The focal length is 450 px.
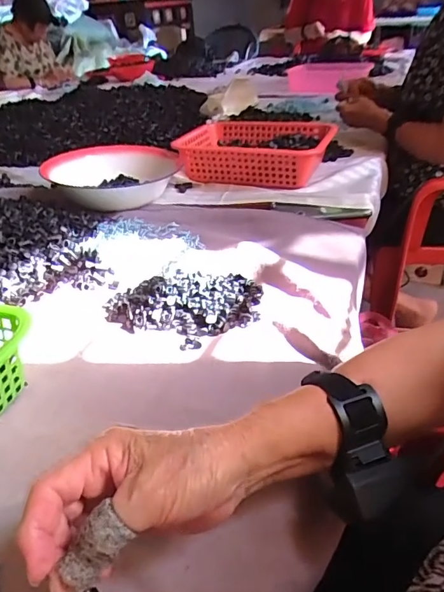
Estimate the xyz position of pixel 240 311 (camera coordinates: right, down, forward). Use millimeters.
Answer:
(21, 18, 532)

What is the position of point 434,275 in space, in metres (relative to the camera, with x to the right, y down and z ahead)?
(0.802, -0.076, 1.711)

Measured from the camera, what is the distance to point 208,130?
1.113m

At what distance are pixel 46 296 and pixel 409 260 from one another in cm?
90.9

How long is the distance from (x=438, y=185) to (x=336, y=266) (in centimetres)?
52.0

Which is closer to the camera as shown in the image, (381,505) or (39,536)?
(39,536)

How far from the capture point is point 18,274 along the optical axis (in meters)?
0.633

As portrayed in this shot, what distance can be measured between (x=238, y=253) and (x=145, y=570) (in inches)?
16.74

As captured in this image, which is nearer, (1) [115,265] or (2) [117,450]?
(2) [117,450]

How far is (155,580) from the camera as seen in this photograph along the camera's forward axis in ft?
0.952

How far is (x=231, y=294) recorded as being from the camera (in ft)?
1.832

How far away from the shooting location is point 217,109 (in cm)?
142.8

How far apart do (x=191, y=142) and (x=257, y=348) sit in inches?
26.56

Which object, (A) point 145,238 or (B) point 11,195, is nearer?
(A) point 145,238

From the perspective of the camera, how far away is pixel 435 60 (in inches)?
39.96

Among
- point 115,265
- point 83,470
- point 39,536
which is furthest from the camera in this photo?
point 115,265

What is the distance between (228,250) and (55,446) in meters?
0.370

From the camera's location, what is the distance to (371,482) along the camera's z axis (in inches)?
11.88

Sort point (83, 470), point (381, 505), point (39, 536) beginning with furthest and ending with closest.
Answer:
point (381, 505), point (83, 470), point (39, 536)

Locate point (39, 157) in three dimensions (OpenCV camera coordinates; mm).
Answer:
(-479, -362, 1185)

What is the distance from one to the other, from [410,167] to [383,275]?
27.3cm

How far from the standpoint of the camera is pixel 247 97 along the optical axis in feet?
5.856

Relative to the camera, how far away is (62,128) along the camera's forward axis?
4.140 ft
